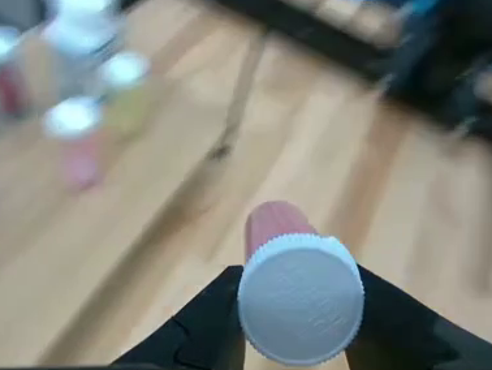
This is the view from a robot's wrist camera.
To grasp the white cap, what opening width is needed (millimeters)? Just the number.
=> 24
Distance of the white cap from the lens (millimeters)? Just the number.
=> 82
